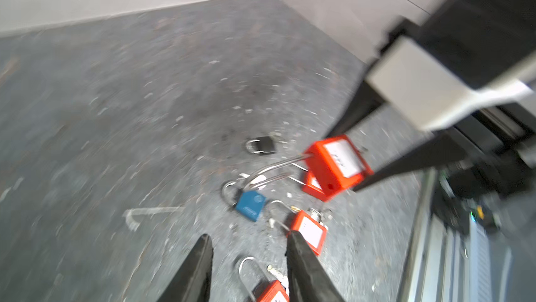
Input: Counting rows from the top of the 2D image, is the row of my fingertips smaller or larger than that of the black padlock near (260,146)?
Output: Larger
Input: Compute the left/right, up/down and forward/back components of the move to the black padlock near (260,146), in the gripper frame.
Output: Right by 0.9 inches, then down by 4.1 inches, then forward by 9.9 inches
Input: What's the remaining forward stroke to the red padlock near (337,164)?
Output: 2.8 inches
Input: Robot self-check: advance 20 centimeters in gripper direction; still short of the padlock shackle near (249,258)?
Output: No
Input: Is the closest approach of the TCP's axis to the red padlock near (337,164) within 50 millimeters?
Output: No
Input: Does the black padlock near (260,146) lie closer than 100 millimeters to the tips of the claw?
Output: No
